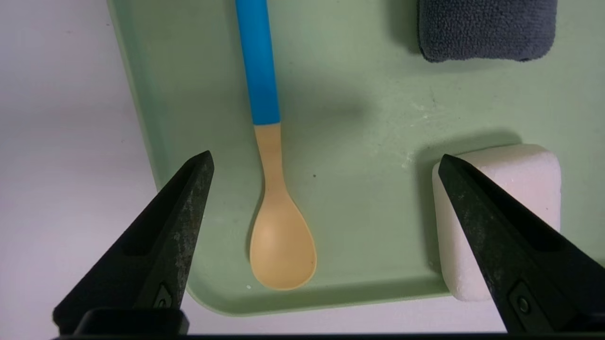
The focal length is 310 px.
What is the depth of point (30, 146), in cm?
17.4
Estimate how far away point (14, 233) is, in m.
0.19
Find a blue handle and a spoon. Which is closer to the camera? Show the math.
Blue handle: pixel (253, 14), depth ≈ 13.8 cm
Spoon: pixel (282, 244), depth ≈ 18.7 cm
Depths: 13.8 < 18.7
Answer: blue handle
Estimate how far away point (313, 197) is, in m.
0.18
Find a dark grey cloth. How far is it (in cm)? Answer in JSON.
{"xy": [469, 29], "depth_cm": 12.1}
